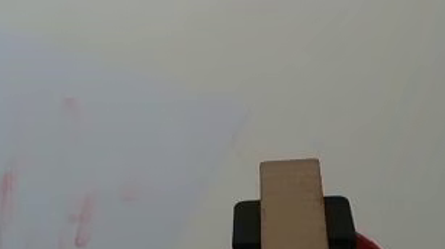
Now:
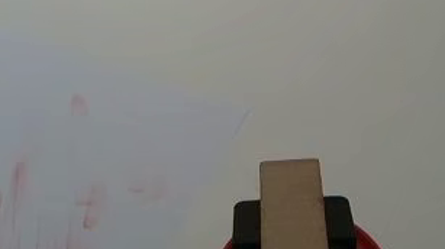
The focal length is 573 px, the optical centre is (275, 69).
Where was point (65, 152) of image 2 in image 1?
[55, 160]
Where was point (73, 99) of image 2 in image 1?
[63, 100]
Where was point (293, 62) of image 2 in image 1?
[299, 59]
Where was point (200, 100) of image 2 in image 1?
[199, 102]
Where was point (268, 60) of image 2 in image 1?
[272, 56]
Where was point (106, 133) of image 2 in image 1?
[99, 139]
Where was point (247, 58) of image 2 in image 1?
[249, 55]
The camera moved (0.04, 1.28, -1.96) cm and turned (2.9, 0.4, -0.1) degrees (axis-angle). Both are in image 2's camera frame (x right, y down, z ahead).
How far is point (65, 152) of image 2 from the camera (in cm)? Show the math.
In image 1: (55, 160)
Lens distortion: small
Without the rotation = (55, 160) rotated by (-2.9, -0.4, 0.1) degrees = (48, 190)
Parallax in y = 190 − 152 = 38 px
Pixels from centre = 190 − 69 = 121 px
Depth = (focal length × move down − pixels from centre × move ahead) / parallax = (573 × 1.28 − 121 × (-1.96)) / 38 = (733.44 − (-237.16)) / 38 = 970.6 / 38 = 25.5 cm
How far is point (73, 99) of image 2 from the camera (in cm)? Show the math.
In image 1: (63, 100)
Lens distortion: small
Without the rotation = (63, 100) rotated by (-2.9, -0.4, 0.1) degrees = (57, 129)
Parallax in y = 129 − 99 = 30 px
Pixels from centre = 129 − 69 = 60 px
Depth = (focal length × move down − pixels from centre × move ahead) / parallax = (573 × 1.28 − 60 × (-1.96)) / 30 = (733.44 − (-117.6)) / 30 = 851.04 / 30 = 28.4 cm
